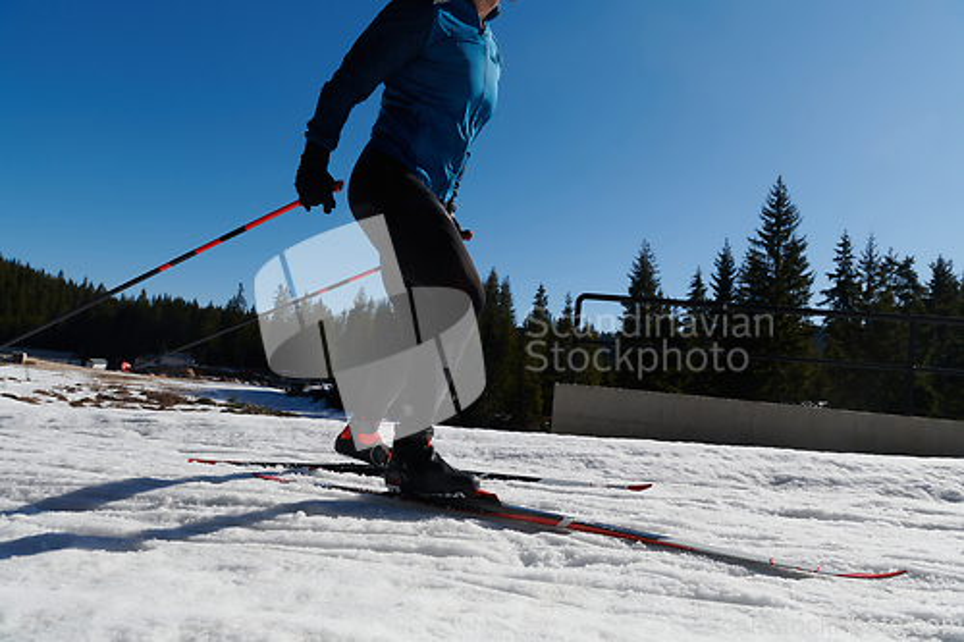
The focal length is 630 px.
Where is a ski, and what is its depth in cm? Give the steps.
Location: (577, 525)
Edge pixels: (253, 473), (901, 571)
Apparent size = sqrt((901 - 253)^2 + (571 - 473)^2) = 655 px
Real size ≈ 179.7 cm
Distance from the camera = focal length * real size / apparent size = 630 * 179.7 / 655 = 172.8 cm
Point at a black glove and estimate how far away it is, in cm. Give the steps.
Location: (317, 178)
Edge pixels: (311, 141), (324, 213)
Apparent size = sqrt((324 - 311)^2 + (213 - 141)^2) = 73 px
Real size ≈ 20.9 cm
Distance from the camera = focal length * real size / apparent size = 630 * 20.9 / 73 = 180.4 cm
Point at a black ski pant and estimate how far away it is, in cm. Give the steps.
Location: (413, 261)
Edge pixels: (396, 159), (428, 427)
Apparent size = sqrt((428 - 396)^2 + (427 - 159)^2) = 270 px
Real size ≈ 75.2 cm
Distance from the camera = focal length * real size / apparent size = 630 * 75.2 / 270 = 175.5 cm
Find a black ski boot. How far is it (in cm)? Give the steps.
Location: (425, 469)
Edge pixels: (392, 454), (473, 494)
Apparent size = sqrt((473 - 392)^2 + (494 - 454)^2) = 90 px
Real size ≈ 25.5 cm
Distance from the camera = focal length * real size / apparent size = 630 * 25.5 / 90 = 178.5 cm
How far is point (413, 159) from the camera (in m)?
1.84
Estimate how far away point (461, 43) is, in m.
1.86
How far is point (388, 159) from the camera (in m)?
1.82
